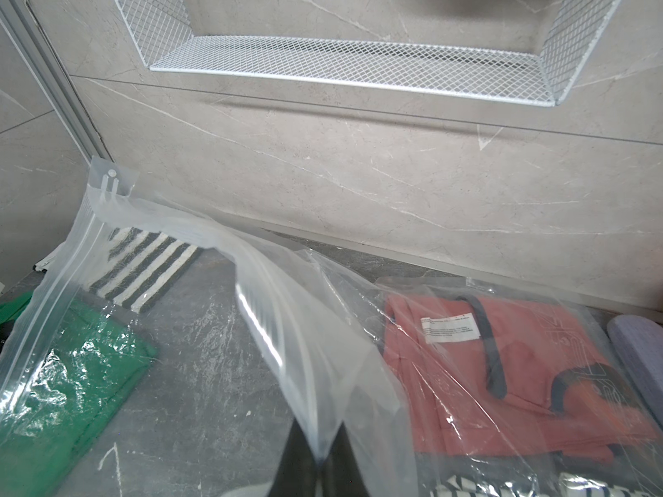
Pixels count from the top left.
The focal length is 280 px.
Who's closer to the camera, the point at [293, 226] or the point at [604, 205]?
1: the point at [604, 205] 2: the point at [293, 226]
1

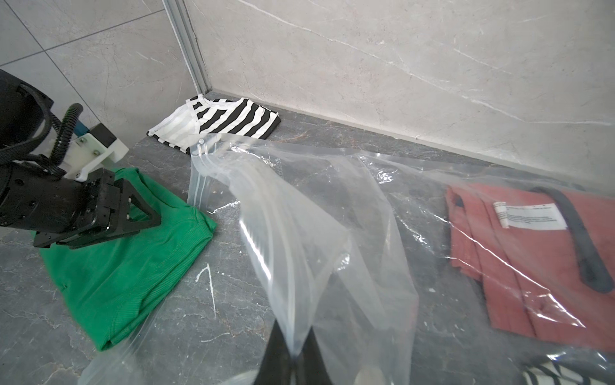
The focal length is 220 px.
Who's closer to the camera, the point at [50, 283] or the point at [131, 55]?
1: the point at [131, 55] 2: the point at [50, 283]
2

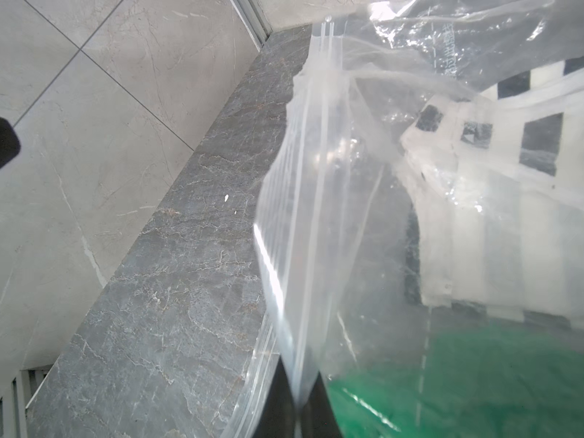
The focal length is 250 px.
Who's closer to the camera, the point at [196, 79] or the point at [62, 228]?
1: the point at [62, 228] 2: the point at [196, 79]
1

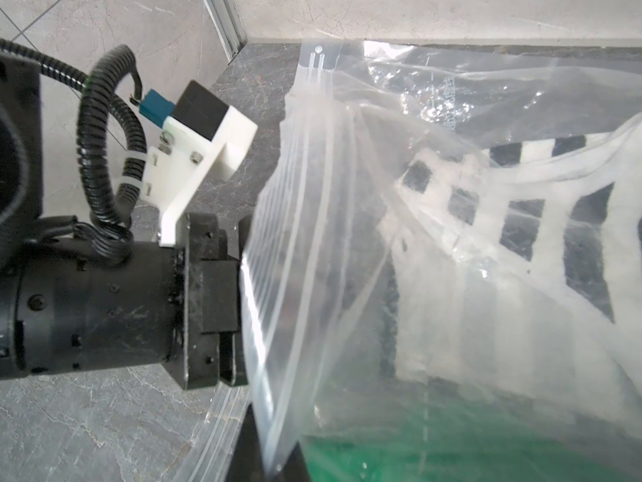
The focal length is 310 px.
Who's closer to the camera, the point at [606, 399] or the point at [437, 217]?
1: the point at [437, 217] 2: the point at [606, 399]
2

